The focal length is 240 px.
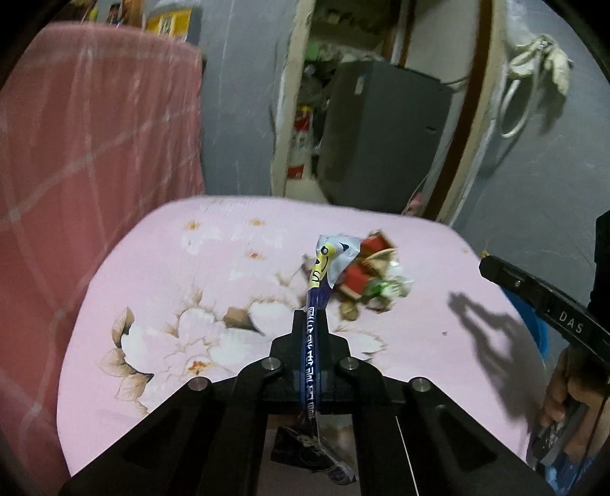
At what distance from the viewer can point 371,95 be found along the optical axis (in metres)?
0.810

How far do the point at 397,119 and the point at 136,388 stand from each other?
3.941 ft

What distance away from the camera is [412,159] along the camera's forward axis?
3.446 ft

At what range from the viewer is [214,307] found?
159 millimetres

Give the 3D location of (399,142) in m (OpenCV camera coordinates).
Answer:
(0.456, -0.560, 0.979)

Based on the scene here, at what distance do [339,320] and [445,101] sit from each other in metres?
1.286

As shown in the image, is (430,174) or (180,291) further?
(430,174)

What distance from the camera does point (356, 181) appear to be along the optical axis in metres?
1.108

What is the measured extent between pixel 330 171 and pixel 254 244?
3.958ft

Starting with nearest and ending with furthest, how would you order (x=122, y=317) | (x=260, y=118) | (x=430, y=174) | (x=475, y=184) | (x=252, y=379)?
(x=252, y=379) → (x=122, y=317) → (x=260, y=118) → (x=475, y=184) → (x=430, y=174)

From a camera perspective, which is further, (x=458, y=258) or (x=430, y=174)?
(x=430, y=174)

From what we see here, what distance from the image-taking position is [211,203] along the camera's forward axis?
0.258 meters

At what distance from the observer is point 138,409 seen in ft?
0.287

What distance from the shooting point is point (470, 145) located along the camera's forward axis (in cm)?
66.3

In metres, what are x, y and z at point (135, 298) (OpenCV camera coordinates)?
(-0.132, 0.032, 0.144)

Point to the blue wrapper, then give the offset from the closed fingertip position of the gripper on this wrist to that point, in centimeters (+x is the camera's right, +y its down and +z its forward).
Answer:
(313, 343), offset (0.3, 0.0, -4.1)

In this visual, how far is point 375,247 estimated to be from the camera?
0.587 ft

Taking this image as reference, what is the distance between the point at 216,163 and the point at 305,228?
0.486 meters
